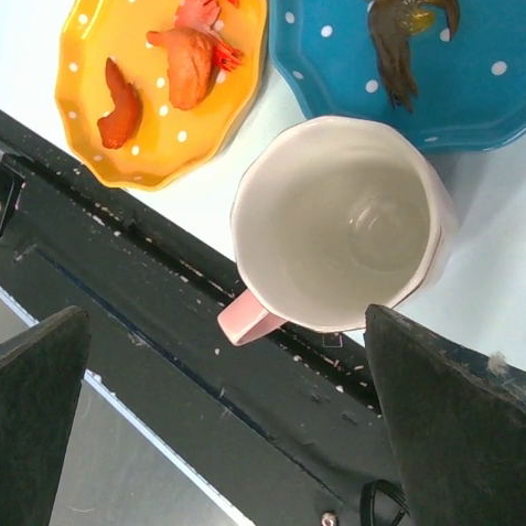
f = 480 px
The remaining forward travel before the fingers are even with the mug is 98mm.
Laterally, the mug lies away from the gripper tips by 58mm right.
